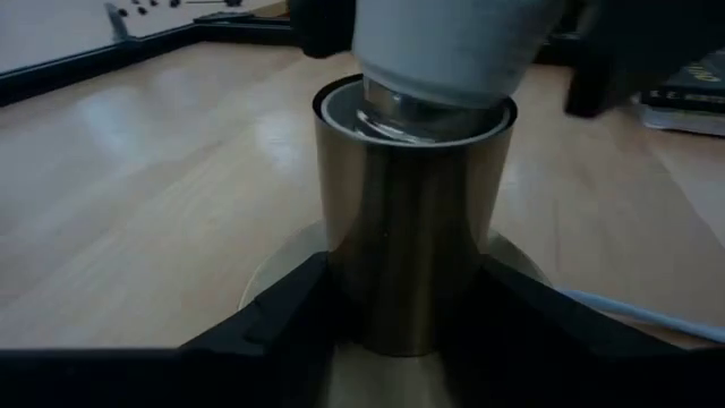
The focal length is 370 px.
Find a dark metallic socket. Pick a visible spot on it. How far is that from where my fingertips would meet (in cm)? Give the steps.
Where the fingertips would meet: at (399, 269), depth ≈ 11.0 cm
Dark metallic socket: at (409, 193), depth ≈ 6.7 cm
Forward = object depth − fingertip depth = 6.7 − 11.0 = -4.3 cm
Right of the fingertips ≈ -0.2 cm
Down from the fingertips ≈ -2.1 cm
Straight-line distance = √(forward² + right² + down²) = √((-4.3)² + (-0.2)² + (-2.1)²) = 4.8 cm
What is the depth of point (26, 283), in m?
0.121
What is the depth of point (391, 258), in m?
0.076
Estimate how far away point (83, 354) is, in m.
0.035
